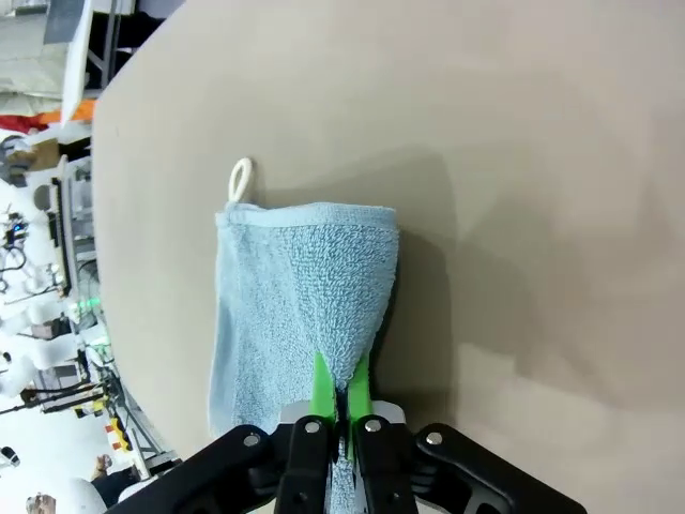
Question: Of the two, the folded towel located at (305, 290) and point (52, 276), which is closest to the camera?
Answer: The folded towel located at (305, 290)

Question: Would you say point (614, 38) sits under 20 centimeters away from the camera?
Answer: Yes

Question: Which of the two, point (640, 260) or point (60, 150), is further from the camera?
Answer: Point (60, 150)

